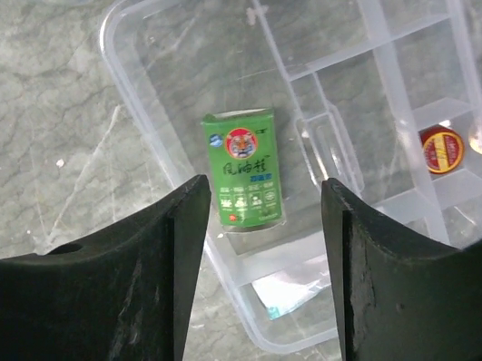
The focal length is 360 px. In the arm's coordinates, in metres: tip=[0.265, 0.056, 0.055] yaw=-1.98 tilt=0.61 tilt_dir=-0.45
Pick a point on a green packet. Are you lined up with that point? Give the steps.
Green packet: pixel (241, 138)
Where the gripper would land if it went straight down: (271, 160)
Offset right in the picture ≈ -0.015 m
Offset up in the picture ≈ 0.012 m
Picture right, in the arm's axes = (cos(yaw), sin(yaw)) = (cos(-1.98), sin(-1.98)) = (-0.398, -0.917)
Picture up, in the arm's axes = (-sin(yaw), cos(yaw)) = (0.917, -0.398)
Move = offset right × picture right + offset up × picture up = -0.015 × (-0.398, -0.917) + 0.012 × (0.917, -0.398) = (0.017, 0.009) m
Target = tip + move = (0.265, 0.056) + (0.017, 0.009) = (0.282, 0.065) m
Distance to move = √(0.017² + 0.009²) = 0.019 m
Lined up (within 0.02 m)? 0.019 < 0.02, so yes
